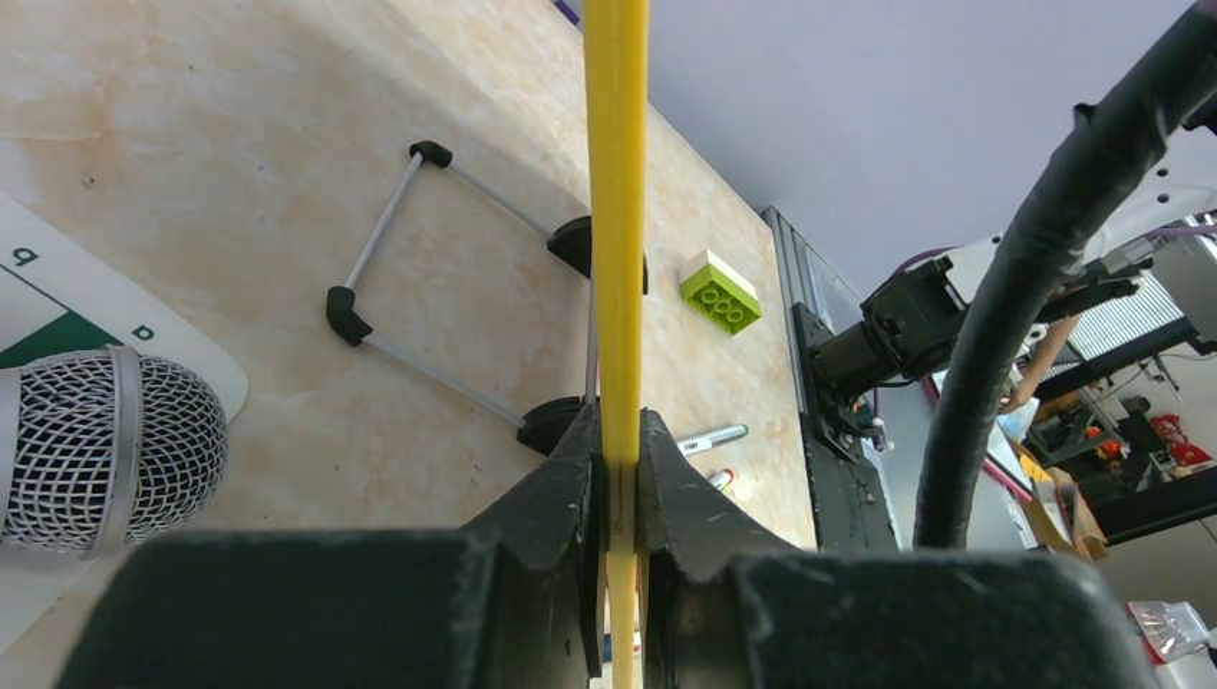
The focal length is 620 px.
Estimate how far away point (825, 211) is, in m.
0.843
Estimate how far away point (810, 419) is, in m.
0.547
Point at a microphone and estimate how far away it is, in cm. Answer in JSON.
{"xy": [112, 415], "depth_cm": 13.2}
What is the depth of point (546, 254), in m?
0.389
